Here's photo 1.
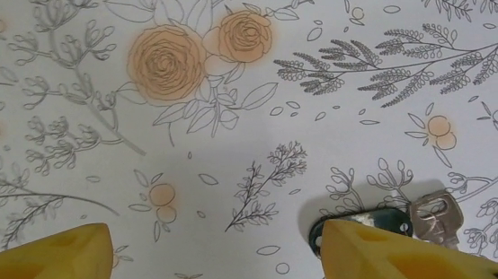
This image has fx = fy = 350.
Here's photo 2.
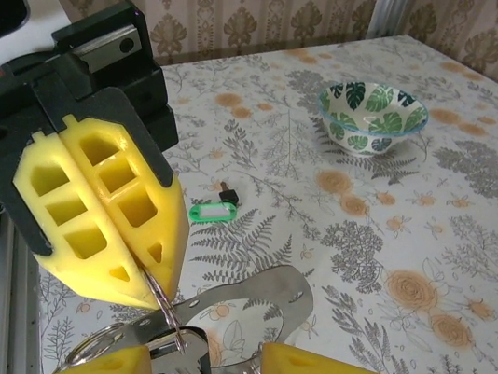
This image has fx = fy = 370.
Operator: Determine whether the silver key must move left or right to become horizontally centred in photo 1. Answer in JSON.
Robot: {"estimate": "left"}
